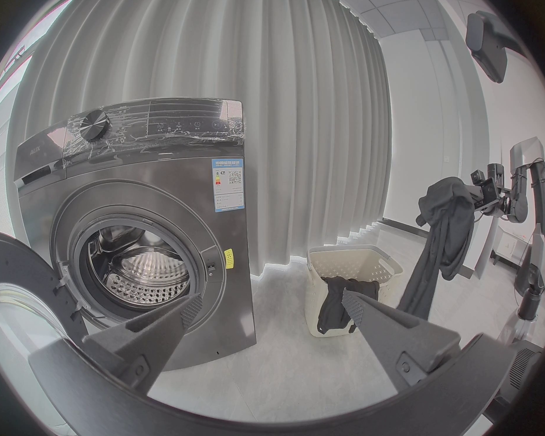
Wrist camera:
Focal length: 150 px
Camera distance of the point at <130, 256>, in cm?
It's roughly 46.3 cm from the lens.
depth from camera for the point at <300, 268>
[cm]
The point at <300, 268> sits about 109.3 cm away.
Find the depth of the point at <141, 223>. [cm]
Looks like 24.4 cm.
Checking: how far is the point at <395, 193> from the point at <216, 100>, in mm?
I get 2419 mm.
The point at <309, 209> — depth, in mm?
The camera is 1060 mm from the point at <309, 209>.
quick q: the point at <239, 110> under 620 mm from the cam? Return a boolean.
true
